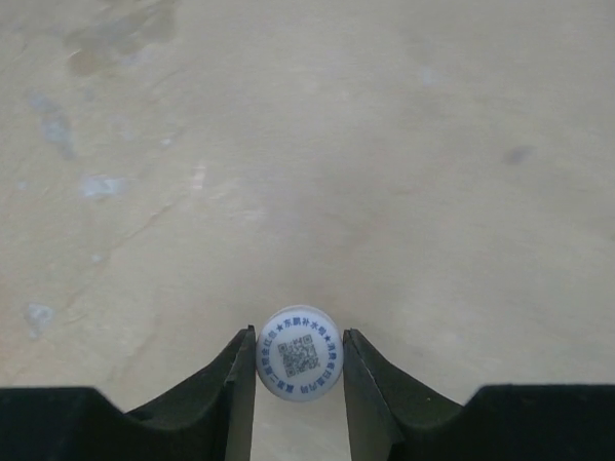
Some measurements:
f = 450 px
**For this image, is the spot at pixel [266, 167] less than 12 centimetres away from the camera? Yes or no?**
No.

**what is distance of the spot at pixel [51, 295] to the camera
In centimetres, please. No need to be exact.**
About 21 centimetres.

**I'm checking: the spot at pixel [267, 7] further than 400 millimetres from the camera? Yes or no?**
No.

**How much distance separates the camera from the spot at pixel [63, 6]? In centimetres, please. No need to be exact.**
About 22 centimetres.

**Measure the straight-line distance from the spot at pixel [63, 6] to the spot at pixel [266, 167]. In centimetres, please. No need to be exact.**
About 14 centimetres.

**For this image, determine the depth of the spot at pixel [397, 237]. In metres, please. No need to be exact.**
About 0.20 metres.

